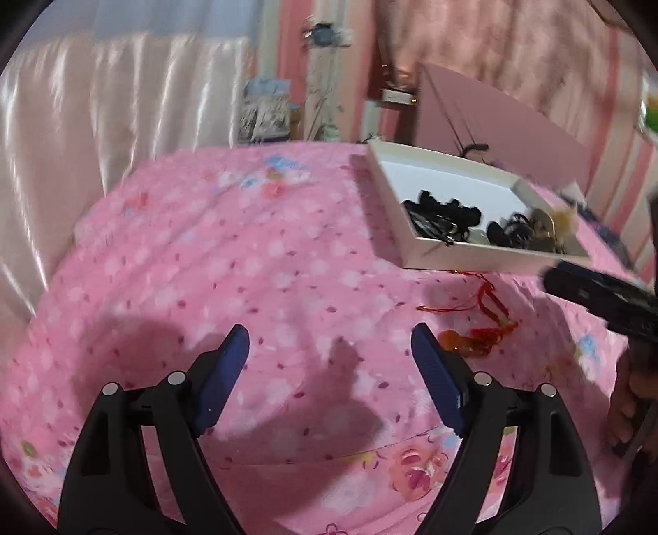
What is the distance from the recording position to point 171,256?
0.583ft

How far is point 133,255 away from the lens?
0.174 metres

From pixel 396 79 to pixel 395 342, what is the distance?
1.278m

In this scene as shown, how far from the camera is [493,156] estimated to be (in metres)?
1.149

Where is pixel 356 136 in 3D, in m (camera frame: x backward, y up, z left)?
(-1.180, 0.643, -0.142)

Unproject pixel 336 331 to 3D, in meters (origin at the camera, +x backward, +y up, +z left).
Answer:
(-0.158, -0.043, -0.005)

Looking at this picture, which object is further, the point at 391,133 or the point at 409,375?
the point at 391,133

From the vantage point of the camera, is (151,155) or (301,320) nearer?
(301,320)

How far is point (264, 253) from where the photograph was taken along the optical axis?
198mm

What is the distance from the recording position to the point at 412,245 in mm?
195

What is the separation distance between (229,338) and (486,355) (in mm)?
168

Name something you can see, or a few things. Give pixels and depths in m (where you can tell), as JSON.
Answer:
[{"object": "pink flowered bedspread", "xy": [255, 254], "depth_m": 0.195}, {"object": "shiny pale curtain", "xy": [103, 99]}, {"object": "red cord charm", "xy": [485, 337]}]

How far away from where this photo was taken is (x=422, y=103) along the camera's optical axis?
0.973 metres

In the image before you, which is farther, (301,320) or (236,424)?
(301,320)

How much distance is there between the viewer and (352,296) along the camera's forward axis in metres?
0.181

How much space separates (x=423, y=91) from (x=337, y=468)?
131.8cm

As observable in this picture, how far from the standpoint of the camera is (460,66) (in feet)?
2.954

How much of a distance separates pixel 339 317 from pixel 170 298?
0.117 m
